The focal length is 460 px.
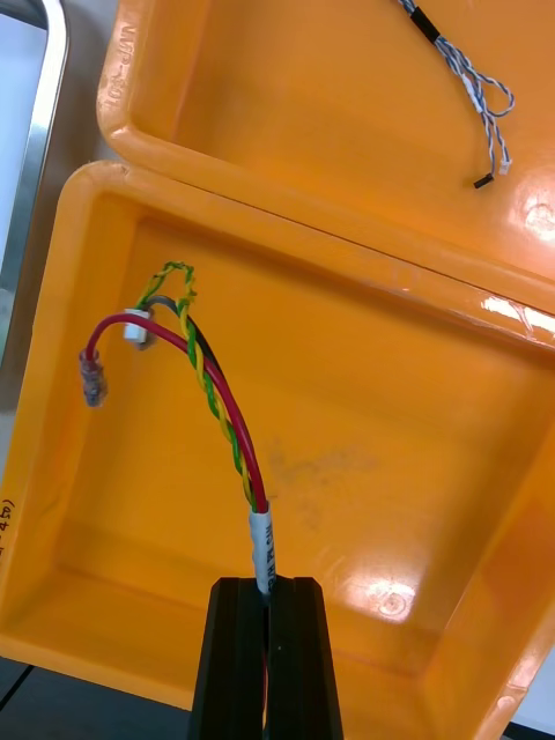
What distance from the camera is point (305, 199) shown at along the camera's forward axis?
8.50 inches

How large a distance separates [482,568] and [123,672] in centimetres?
25.4

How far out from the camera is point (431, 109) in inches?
10.25

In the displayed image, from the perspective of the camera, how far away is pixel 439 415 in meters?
0.304

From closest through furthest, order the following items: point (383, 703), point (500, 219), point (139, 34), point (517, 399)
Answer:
1. point (139, 34)
2. point (500, 219)
3. point (517, 399)
4. point (383, 703)

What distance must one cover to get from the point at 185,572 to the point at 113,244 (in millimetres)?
238

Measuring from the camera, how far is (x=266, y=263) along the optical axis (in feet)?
0.933

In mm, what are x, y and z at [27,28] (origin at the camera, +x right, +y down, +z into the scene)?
(-137, -194, 257)

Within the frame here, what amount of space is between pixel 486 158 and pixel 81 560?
0.384 m

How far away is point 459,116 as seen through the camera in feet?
0.855

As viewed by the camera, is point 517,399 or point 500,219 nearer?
point 500,219

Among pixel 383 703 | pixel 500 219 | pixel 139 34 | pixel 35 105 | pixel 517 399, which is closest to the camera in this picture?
pixel 139 34

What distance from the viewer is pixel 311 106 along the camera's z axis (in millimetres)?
263

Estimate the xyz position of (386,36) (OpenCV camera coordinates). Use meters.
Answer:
(0.067, -0.187, 0.252)

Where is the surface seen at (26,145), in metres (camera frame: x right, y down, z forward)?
(-0.136, -0.126, 0.254)

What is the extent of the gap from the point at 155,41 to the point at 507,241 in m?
0.222

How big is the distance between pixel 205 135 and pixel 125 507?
0.253 m

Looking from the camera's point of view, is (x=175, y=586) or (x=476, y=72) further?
(x=175, y=586)

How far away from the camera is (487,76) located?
0.255 meters

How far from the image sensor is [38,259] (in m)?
0.284

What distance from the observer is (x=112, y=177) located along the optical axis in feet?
0.705

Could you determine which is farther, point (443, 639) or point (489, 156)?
point (443, 639)

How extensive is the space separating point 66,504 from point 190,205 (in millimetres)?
232
